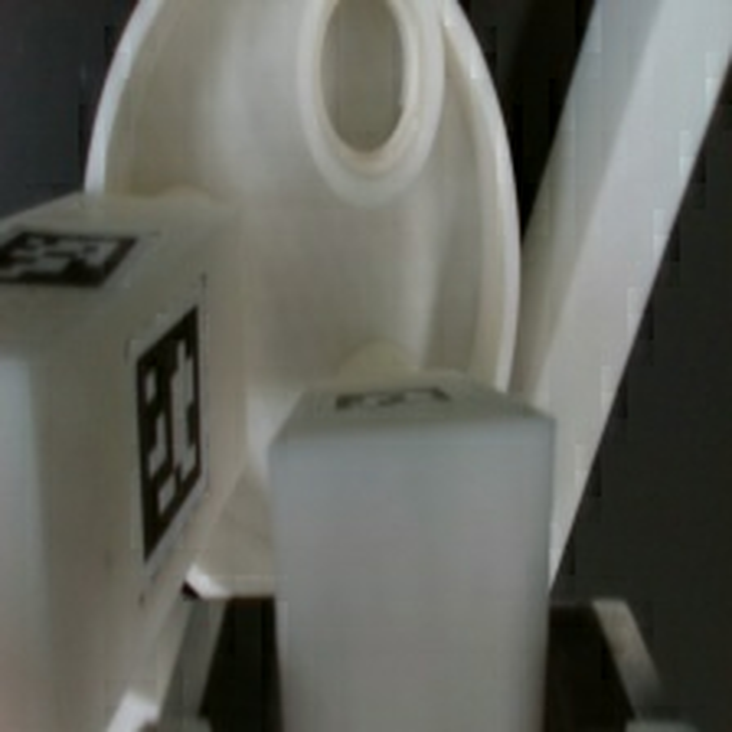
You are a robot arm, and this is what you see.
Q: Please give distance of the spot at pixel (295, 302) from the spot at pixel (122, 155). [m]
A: 0.047 m
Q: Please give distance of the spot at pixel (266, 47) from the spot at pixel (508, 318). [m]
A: 0.075 m
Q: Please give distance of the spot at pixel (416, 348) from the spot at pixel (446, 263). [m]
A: 0.017 m
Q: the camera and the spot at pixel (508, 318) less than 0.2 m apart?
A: yes
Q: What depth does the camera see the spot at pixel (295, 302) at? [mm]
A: 142 mm
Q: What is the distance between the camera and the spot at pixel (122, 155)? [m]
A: 0.127 m
